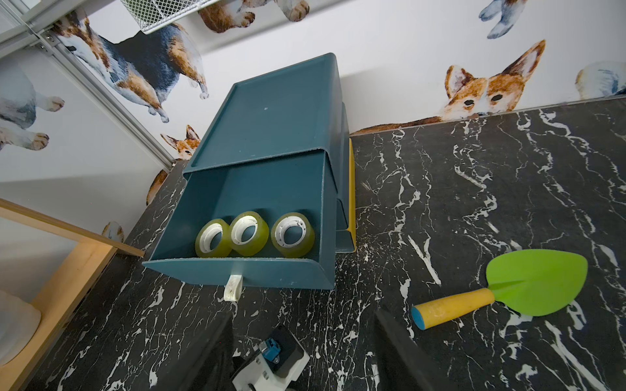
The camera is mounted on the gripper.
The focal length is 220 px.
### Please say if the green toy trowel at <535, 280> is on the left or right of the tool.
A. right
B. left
A

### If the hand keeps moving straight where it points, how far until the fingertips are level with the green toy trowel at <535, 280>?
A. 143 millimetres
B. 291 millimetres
A

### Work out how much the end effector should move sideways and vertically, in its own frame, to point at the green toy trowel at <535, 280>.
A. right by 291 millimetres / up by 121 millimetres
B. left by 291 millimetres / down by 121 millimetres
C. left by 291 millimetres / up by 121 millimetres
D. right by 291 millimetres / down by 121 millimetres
D

